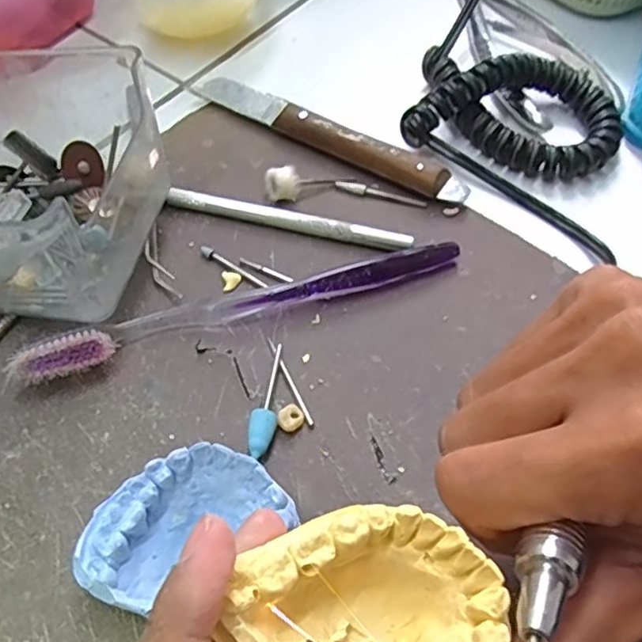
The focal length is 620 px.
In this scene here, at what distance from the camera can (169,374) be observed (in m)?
0.25

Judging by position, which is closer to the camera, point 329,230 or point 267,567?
point 267,567

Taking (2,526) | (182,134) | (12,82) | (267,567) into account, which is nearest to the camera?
(267,567)

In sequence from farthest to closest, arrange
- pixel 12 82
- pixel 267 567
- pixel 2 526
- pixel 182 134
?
1. pixel 182 134
2. pixel 12 82
3. pixel 2 526
4. pixel 267 567

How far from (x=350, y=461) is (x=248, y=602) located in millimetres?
109

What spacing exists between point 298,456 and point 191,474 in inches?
1.80

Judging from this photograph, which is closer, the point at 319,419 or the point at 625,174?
the point at 319,419

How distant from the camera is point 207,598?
0.12 meters

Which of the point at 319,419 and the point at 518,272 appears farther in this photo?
the point at 518,272

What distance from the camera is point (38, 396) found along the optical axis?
0.23 metres

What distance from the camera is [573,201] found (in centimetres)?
31.8

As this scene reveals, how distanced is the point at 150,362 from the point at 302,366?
0.06 meters

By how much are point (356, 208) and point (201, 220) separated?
0.241 feet

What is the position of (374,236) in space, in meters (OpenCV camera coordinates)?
(0.022, -0.037, 0.285)

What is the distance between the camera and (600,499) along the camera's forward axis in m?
0.14

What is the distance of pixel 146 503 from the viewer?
191 mm

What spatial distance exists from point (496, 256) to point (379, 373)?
0.08m

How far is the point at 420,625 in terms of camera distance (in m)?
0.14

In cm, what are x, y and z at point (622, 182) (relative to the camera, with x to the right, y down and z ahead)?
(14.3, -6.5, 32.5)

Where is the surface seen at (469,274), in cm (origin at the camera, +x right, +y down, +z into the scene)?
(6.4, -1.9, 28.6)

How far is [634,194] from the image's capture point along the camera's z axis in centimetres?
32.3

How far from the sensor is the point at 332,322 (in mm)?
266

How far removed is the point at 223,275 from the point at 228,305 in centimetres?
2.3
